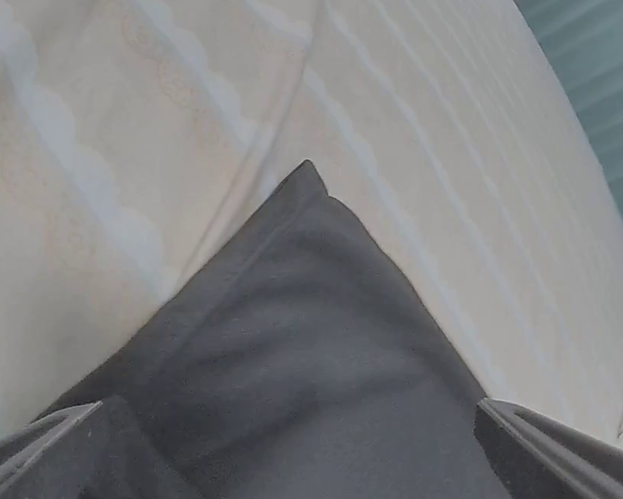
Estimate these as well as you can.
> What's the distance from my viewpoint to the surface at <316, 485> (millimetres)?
approx. 157 millimetres
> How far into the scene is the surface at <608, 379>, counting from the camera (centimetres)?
approx. 51.3 centimetres
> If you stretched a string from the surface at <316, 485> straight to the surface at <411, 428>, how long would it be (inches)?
approx. 2.7 inches
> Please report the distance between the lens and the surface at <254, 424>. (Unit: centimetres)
approx. 14.6 centimetres
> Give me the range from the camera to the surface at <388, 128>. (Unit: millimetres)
approx. 265 millimetres
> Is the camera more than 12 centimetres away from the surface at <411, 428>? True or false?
true
